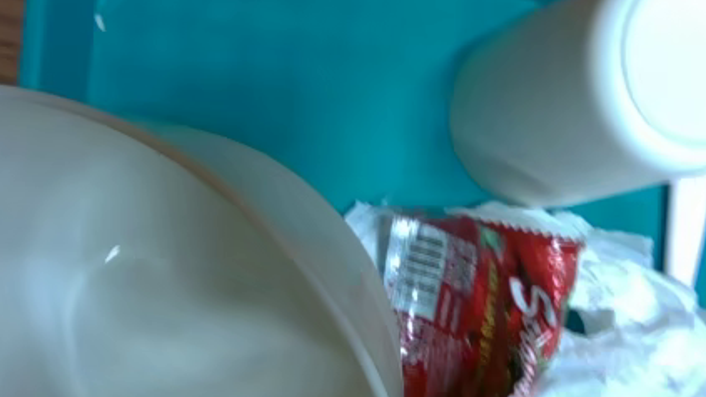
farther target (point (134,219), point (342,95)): Point (342,95).
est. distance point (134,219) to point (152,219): 0.4 cm.
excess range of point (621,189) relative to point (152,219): 3.7 cm.
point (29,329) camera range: 12.1 cm.
